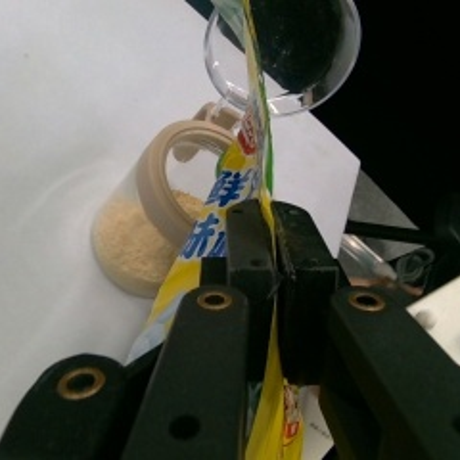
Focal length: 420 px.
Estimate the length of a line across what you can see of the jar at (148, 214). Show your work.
True size ≈ 12.6 cm
Endpoints: (112, 281), (209, 104)
Size in pixels = sqrt((209 - 112)^2 + (281 - 104)^2) = 202 px
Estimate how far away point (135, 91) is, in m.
0.35
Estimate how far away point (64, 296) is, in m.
0.25
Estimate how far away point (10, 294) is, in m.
0.23
